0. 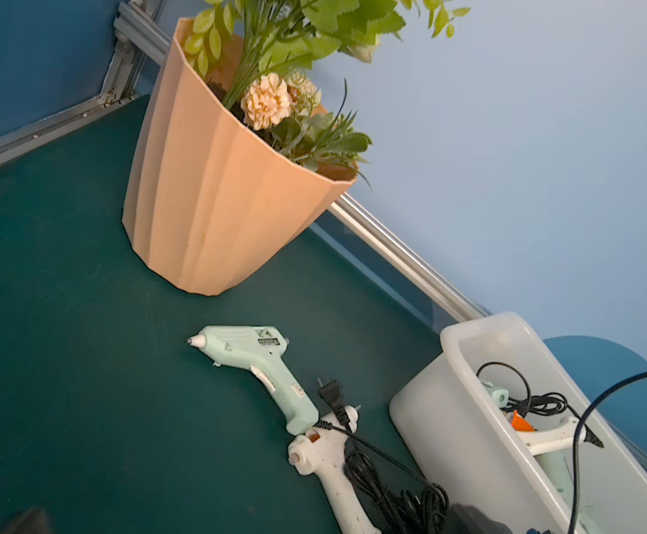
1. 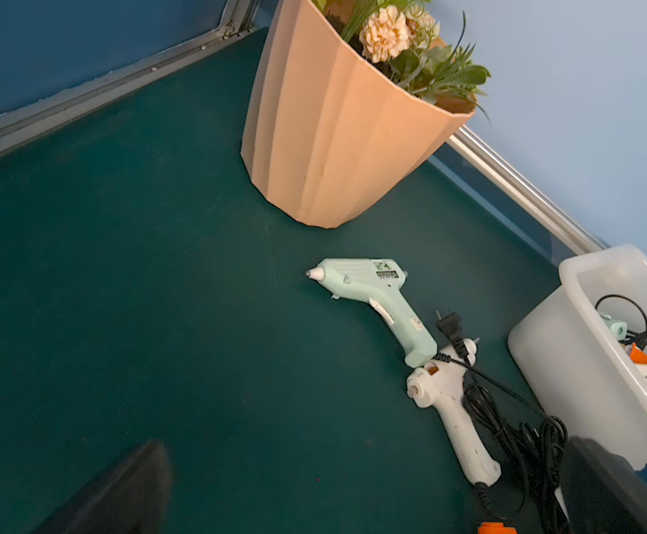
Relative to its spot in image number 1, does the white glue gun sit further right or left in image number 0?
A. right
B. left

B. left

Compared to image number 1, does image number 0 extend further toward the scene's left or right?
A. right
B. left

A. right

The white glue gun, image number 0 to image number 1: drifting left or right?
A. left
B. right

B. right

